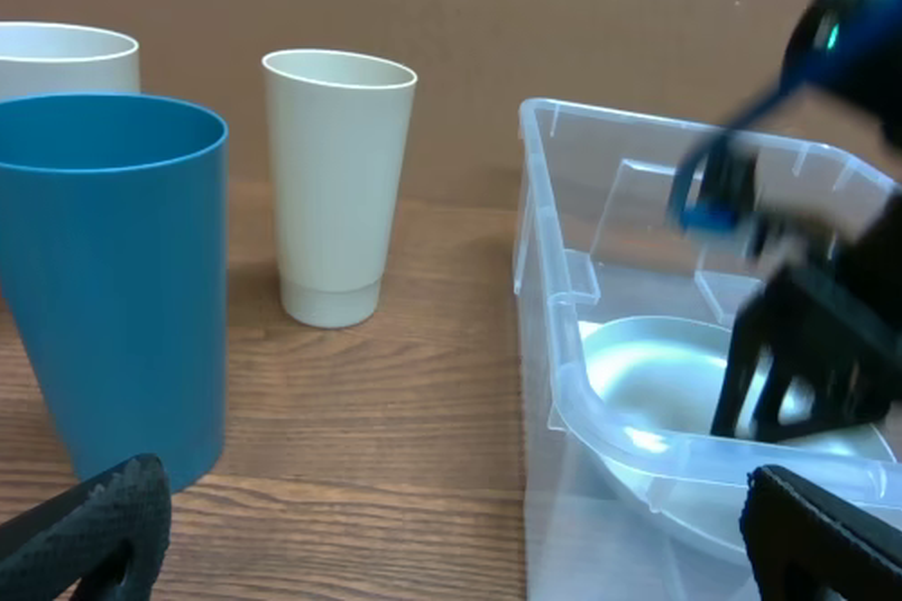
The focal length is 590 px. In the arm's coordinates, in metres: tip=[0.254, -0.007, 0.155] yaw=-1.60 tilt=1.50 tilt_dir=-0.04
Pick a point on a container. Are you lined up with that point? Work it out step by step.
Container: pixel (607, 266)
Going straight down, the gripper lands: below the image
Offset right in the image ≈ 0.155 m
Offset up in the image ≈ 0.393 m
Image right, in the arm's axes = (cos(yaw), sin(yaw)) = (cos(-1.60), sin(-1.60)) = (-0.029, -1.000)
Image up, in the arm's axes = (-sin(yaw), cos(yaw)) = (1.000, -0.029)
Move = offset right × image right + offset up × image up = 0.155 × (-0.029, -1.000) + 0.393 × (1.000, -0.029) = (0.389, -0.166) m
New position = tip + move = (0.254, -0.007) + (0.389, -0.166) = (0.643, -0.173) m
Distance to move = √(0.389² + (-0.166)²) = 0.423 m
Lined up (within 0.02 m)? 0.423 ≥ 0.02, so no
